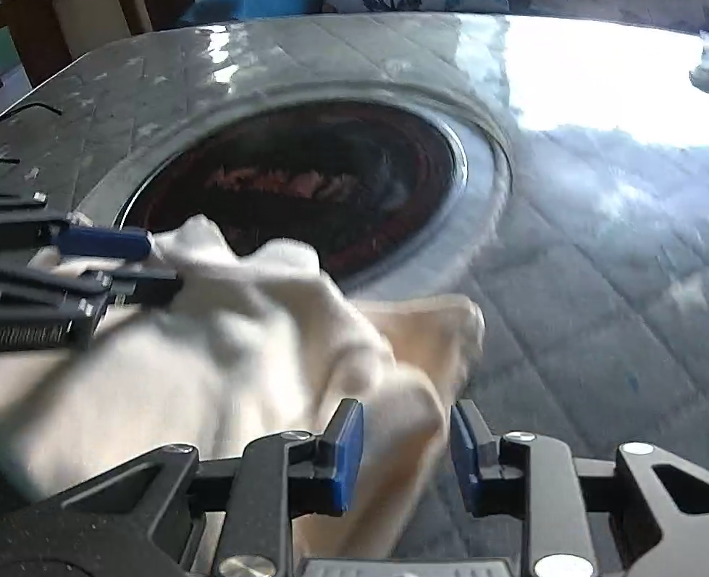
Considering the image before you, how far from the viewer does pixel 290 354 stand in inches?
7.73

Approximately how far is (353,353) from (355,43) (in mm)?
428

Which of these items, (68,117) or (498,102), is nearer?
(498,102)

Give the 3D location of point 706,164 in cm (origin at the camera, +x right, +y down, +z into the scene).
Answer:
(22.5, -8.1, 28.7)

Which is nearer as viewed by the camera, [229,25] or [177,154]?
[177,154]

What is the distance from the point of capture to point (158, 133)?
0.446 m

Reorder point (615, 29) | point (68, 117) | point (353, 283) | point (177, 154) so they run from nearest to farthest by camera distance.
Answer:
point (353, 283) < point (177, 154) < point (615, 29) < point (68, 117)

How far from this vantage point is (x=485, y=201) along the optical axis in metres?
0.298

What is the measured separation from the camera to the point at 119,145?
0.448 m

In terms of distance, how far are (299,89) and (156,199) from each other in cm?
16.9

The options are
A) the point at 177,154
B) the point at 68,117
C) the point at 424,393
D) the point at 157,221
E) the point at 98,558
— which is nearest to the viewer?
the point at 98,558

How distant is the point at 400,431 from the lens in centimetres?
16.2

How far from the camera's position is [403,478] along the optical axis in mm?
158

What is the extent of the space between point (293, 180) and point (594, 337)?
0.719 feet

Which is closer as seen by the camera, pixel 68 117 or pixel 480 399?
pixel 480 399

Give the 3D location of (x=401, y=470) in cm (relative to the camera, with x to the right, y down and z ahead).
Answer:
(1.4, 5.6, 15.8)

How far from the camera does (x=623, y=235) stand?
0.838 ft

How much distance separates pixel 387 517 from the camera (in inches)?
5.97

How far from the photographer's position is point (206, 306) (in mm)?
249

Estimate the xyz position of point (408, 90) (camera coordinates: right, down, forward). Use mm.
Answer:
(42, -161, 416)

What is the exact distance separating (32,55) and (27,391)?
11.029 ft

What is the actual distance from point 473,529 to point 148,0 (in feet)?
9.727

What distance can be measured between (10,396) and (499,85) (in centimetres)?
39.4
